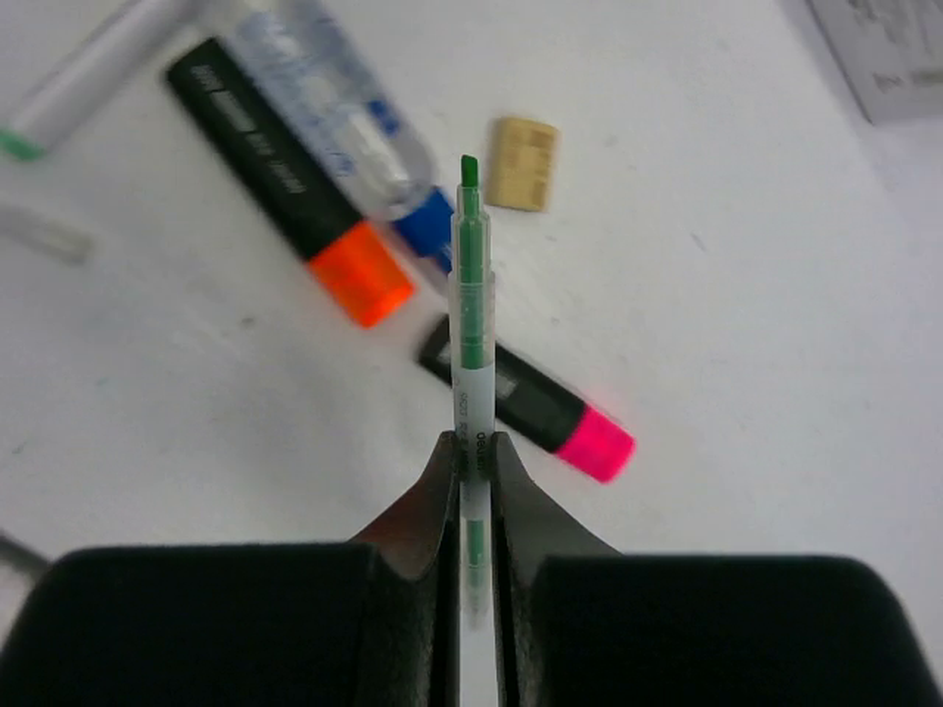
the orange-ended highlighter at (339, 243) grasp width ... 0.02 m
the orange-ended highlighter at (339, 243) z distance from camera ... 0.20 m
